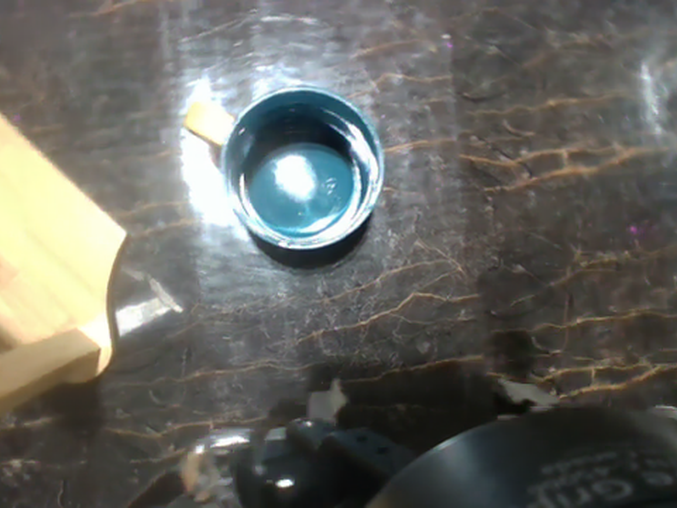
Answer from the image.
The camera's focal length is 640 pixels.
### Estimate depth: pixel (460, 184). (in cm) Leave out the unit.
43.0

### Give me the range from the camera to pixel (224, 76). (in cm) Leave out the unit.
41.9

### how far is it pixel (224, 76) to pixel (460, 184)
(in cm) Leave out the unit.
17.1

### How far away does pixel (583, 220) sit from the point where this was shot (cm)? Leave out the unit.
43.6

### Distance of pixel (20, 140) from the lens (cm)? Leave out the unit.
40.7

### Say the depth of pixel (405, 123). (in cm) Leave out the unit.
42.7

